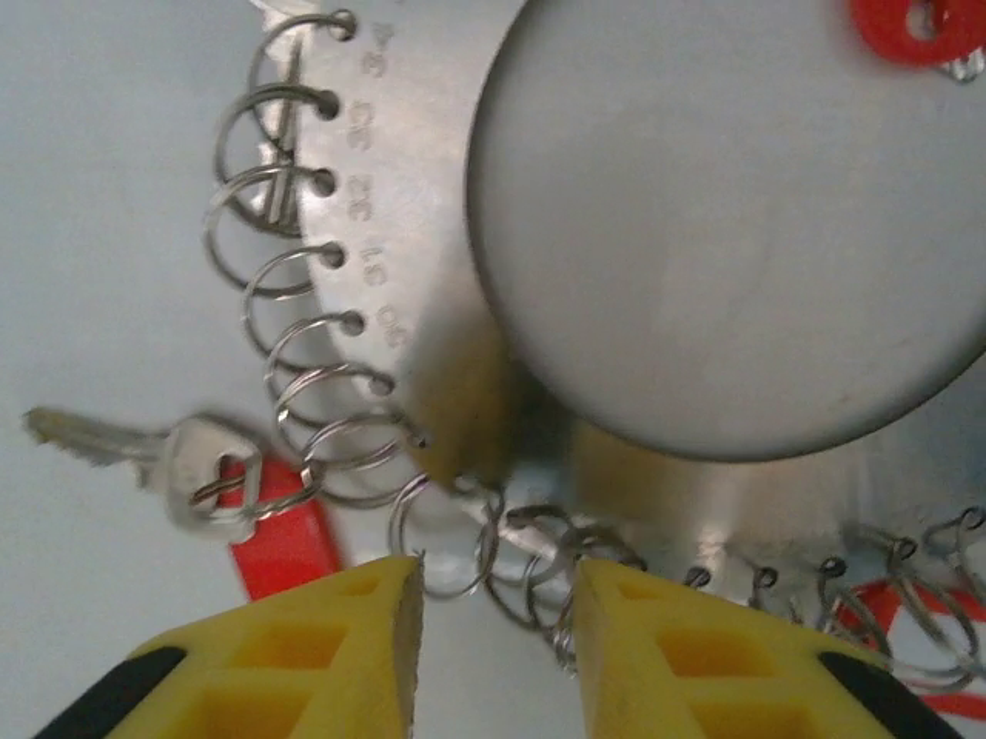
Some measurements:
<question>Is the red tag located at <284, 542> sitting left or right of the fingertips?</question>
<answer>left</answer>
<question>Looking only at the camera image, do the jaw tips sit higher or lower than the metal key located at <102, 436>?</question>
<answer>lower</answer>
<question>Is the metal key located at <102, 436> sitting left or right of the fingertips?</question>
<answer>left</answer>
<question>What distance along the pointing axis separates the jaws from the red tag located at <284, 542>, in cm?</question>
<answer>2.2</answer>
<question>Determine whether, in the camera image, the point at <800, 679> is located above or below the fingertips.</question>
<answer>below</answer>
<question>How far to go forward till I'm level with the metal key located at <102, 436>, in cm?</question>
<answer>3.2</answer>
